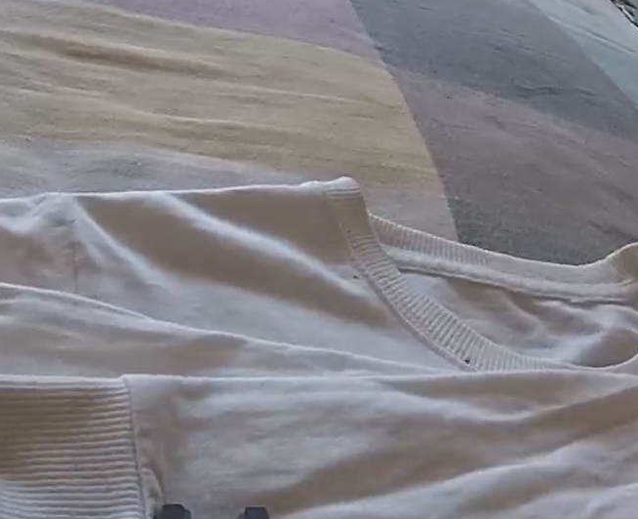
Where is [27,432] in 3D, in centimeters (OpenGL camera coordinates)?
(-6.6, -3.9, -15.4)

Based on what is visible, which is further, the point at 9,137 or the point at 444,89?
the point at 444,89

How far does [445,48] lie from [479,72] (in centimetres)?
2.9

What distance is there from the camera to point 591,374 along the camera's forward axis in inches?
9.54

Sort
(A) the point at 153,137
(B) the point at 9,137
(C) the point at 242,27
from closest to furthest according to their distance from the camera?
1. (B) the point at 9,137
2. (A) the point at 153,137
3. (C) the point at 242,27

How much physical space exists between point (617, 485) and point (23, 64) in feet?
0.913

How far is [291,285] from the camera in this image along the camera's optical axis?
0.233 meters

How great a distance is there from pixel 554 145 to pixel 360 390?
0.844 feet

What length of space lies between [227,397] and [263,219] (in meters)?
0.078

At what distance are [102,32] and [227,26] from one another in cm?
7.2

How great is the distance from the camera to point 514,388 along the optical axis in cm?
22.4

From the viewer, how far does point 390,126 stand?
1.126ft

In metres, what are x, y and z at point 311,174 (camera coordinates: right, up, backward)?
(-0.003, 0.034, -0.291)

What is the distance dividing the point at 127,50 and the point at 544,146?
0.229 metres

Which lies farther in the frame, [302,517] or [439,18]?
[439,18]

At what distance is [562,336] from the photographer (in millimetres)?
268

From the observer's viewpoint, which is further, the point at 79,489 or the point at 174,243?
the point at 174,243

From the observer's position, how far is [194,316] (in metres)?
0.209

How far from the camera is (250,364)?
7.93 inches

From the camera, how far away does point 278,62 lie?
1.169 feet

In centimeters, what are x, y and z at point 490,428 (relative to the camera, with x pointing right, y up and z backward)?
(5.2, -4.9, -21.1)

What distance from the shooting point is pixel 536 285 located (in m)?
0.283

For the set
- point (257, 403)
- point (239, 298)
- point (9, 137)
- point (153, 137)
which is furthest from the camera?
point (153, 137)
